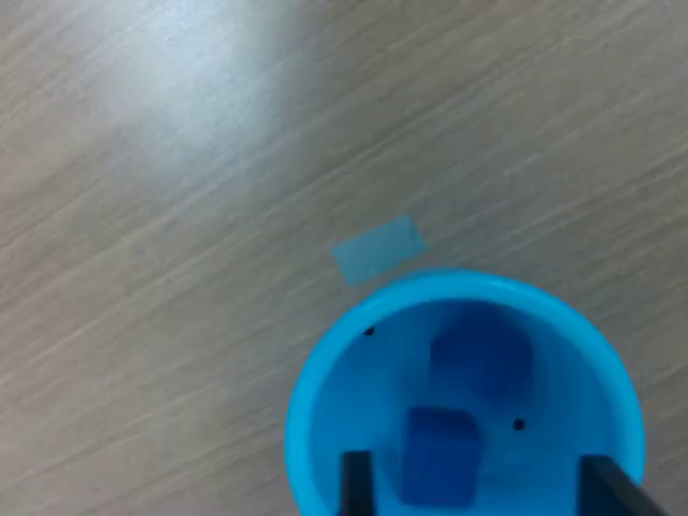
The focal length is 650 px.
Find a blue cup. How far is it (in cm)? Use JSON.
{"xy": [486, 346], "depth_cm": 24.9}
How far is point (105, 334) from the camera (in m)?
0.266
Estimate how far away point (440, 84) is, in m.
0.242
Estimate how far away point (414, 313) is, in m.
0.250
